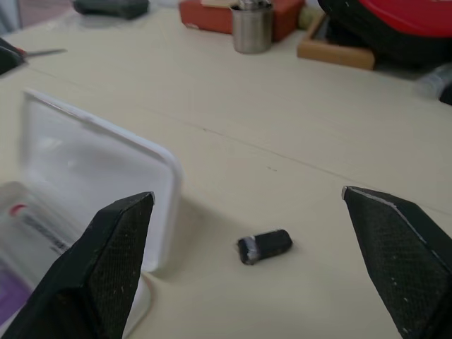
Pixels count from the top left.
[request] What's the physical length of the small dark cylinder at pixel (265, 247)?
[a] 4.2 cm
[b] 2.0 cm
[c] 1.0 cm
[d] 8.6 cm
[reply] a
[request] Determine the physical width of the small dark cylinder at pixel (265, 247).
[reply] 1.8 cm
